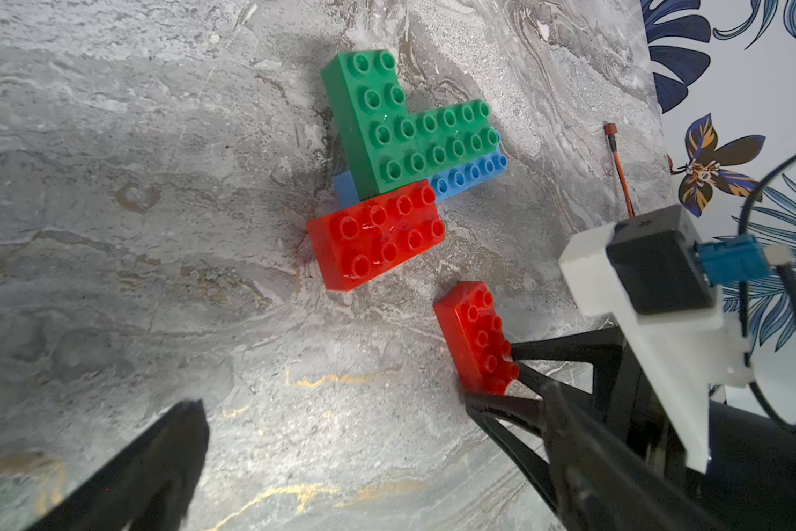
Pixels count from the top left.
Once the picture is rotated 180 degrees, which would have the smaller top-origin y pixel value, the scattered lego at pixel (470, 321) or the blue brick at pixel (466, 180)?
the scattered lego

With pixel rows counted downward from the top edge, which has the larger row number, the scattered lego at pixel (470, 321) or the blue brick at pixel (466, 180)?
the scattered lego

